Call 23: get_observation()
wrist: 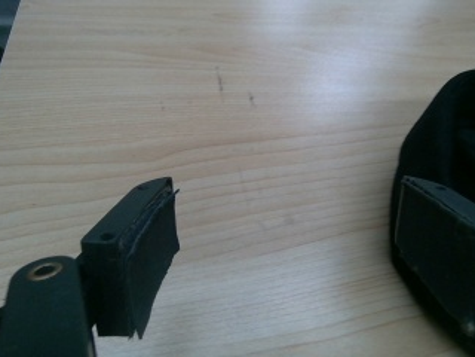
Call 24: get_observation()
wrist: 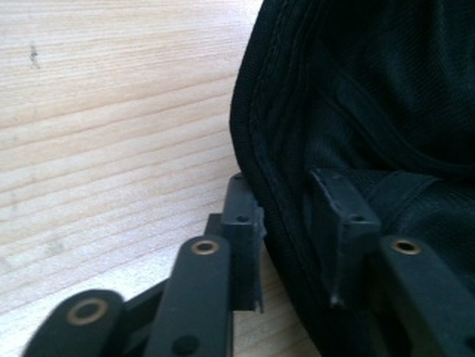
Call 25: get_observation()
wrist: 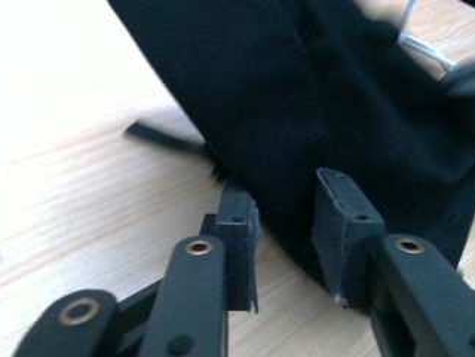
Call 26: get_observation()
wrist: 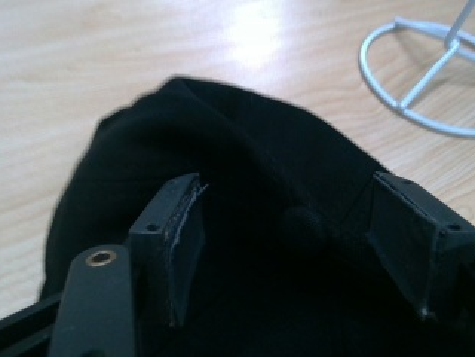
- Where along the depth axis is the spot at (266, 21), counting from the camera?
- 29.0 centimetres
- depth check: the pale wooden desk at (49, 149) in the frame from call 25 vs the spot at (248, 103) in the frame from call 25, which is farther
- the pale wooden desk at (49, 149) in the frame from call 25
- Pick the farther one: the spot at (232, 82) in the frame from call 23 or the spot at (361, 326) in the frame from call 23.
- the spot at (232, 82) in the frame from call 23
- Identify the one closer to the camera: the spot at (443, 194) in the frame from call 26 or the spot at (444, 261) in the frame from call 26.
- the spot at (444, 261) in the frame from call 26
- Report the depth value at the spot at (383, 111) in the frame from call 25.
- 12.9 centimetres
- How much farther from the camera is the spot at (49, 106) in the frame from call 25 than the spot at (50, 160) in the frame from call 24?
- 10.0 centimetres
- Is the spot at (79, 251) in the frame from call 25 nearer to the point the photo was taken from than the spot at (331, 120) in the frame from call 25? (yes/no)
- no
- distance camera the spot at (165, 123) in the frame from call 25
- 23.8 centimetres
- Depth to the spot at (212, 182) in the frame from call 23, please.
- 18.8 centimetres
